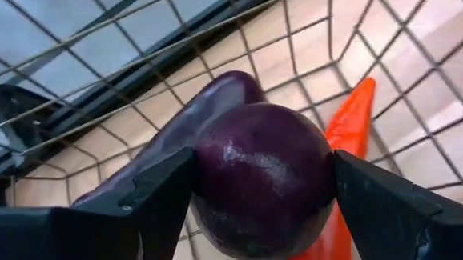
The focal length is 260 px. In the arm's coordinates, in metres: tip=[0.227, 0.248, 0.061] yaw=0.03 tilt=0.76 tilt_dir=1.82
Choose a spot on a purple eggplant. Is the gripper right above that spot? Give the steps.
Purple eggplant: pixel (259, 181)
Where the gripper would land: (261, 164)
Gap right in the image ≈ 0.002 m
Gap up in the image ≈ -0.010 m
Image right, in the arm's axes = (cos(yaw), sin(yaw)) = (cos(0.03), sin(0.03)) = (1.000, 0.030)
Image up, in the arm's axes = (-sin(yaw), cos(yaw)) = (-0.030, 1.000)
Move = gap right · image right + gap up · image up = 0.002 · (1.000, 0.030) + (-0.010) · (-0.030, 1.000) = (0.002, -0.010) m
New position = tip + move = (0.227, 0.248) + (0.002, -0.010) = (0.229, 0.238) m
Distance to move = √(0.002² + (-0.010)²) = 0.010 m
Lined up (within 0.02 m)? 0.010 < 0.02, so yes
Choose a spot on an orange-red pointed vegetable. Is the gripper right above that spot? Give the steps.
Orange-red pointed vegetable: pixel (349, 124)
Where the gripper would land: (261, 164)
Gap right in the image ≈ 0.049 m
Gap up in the image ≈ 0.034 m
Image right, in the arm's axes = (cos(yaw), sin(yaw)) = (cos(0.03), sin(0.03)) = (1.000, 0.030)
Image up, in the arm's axes = (-sin(yaw), cos(yaw)) = (-0.030, 1.000)
Move = gap right · image right + gap up · image up = 0.049 · (1.000, 0.030) + 0.034 · (-0.030, 1.000) = (0.048, 0.035) m
New position = tip + move = (0.227, 0.248) + (0.048, 0.035) = (0.275, 0.283) m
Distance to move = √(0.048² + 0.035²) = 0.059 m
Lined up (within 0.02 m)? 0.059 ≥ 0.02, so no
